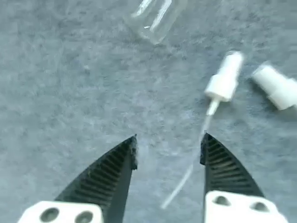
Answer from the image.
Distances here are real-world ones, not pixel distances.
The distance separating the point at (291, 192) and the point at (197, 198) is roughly 8 cm.
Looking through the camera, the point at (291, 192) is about 19 cm away.
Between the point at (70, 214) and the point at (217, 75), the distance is 16 cm.
